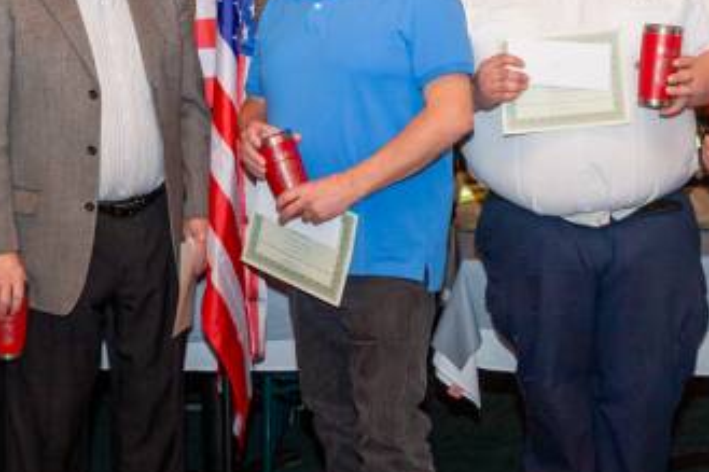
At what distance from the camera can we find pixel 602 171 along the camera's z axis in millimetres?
3204

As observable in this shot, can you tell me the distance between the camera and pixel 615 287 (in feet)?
10.8

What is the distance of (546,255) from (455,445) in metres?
1.93

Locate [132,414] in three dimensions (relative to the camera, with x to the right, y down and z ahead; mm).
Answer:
(-487, 394, 3372)

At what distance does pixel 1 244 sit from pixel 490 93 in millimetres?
1051

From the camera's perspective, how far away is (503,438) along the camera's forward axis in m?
5.16

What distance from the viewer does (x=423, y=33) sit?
2.99 meters

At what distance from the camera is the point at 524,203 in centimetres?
328

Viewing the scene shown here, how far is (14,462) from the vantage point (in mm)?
3315

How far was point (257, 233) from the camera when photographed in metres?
3.18

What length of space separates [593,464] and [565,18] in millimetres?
1024

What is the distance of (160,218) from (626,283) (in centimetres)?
103

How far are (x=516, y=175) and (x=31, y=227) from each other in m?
1.03

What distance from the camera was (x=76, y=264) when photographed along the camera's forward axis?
318 centimetres

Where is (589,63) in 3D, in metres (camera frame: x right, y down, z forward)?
(0.50, -0.36, 3.16)

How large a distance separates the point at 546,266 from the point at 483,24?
54cm

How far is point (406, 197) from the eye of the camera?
3084mm

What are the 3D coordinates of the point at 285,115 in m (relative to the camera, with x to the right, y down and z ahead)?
(-0.14, -0.25, 3.14)
